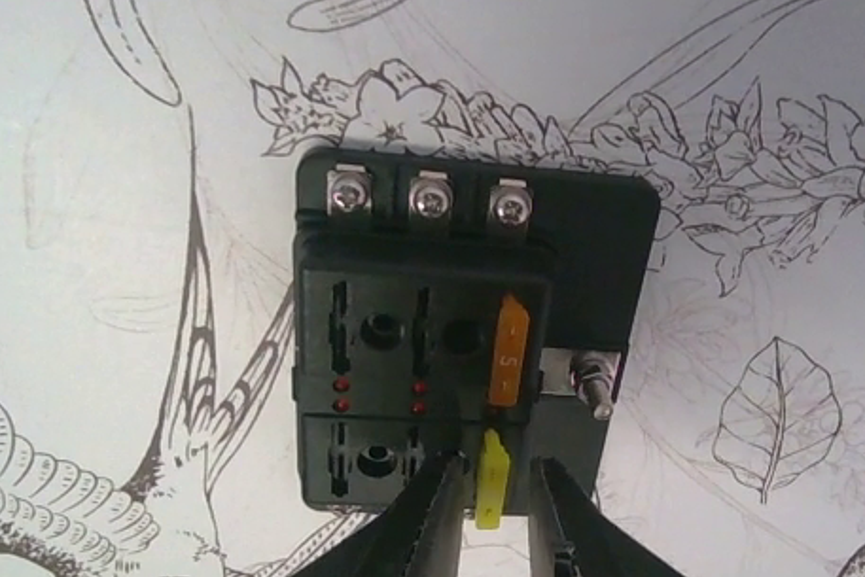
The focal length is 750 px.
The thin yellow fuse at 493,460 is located 0.4 centimeters from the end effector's fingertips.
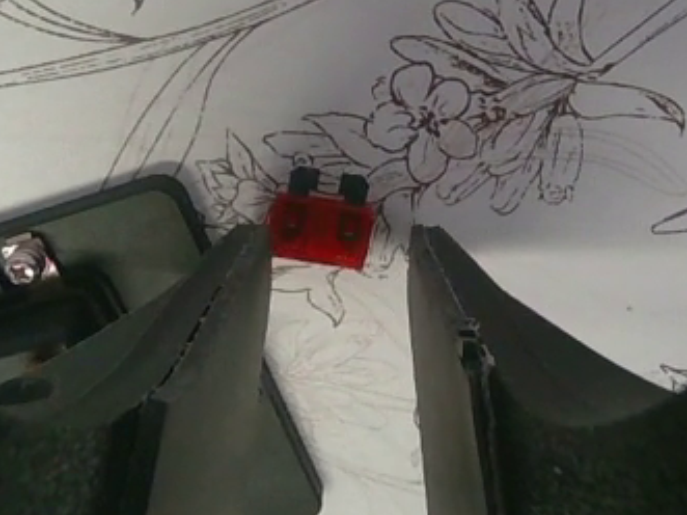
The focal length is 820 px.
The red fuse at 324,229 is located 0.3 centimeters from the end effector's fingertips.
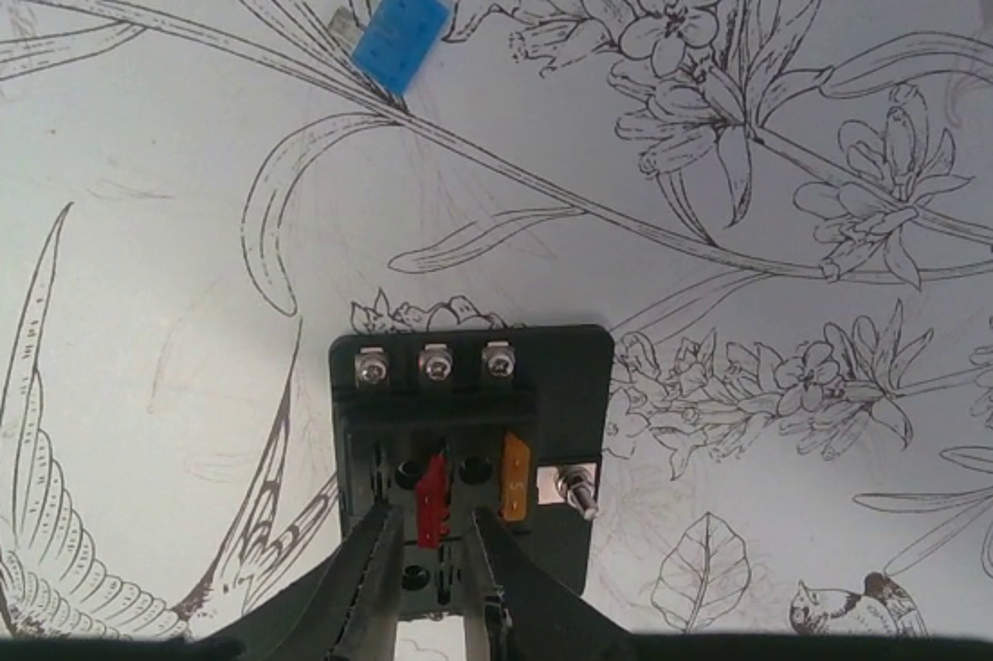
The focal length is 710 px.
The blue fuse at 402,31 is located 9.9 centimeters from the end effector's fingertips.
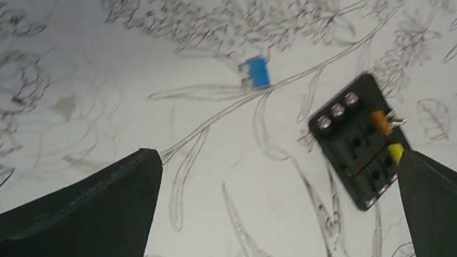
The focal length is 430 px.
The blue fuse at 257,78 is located 14.2 centimeters from the end effector's fingertips.
